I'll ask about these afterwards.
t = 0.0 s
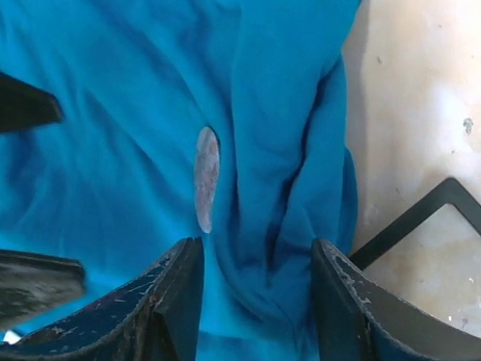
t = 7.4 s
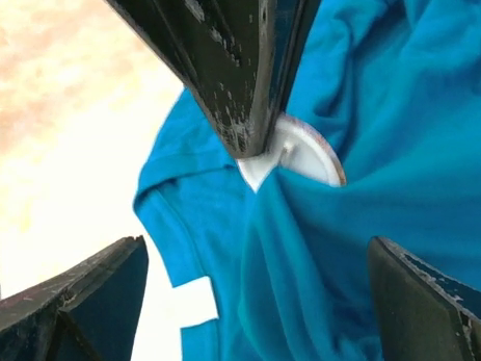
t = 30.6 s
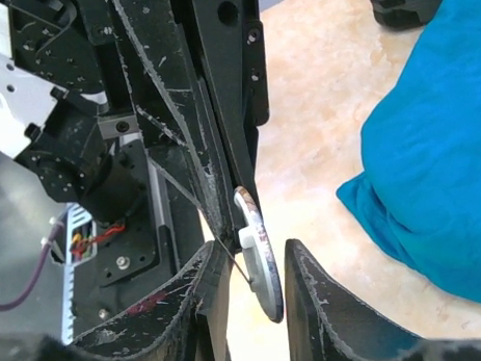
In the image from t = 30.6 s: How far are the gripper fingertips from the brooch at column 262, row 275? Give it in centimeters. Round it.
2 centimeters
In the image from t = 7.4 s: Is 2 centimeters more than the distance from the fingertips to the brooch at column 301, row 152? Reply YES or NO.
NO
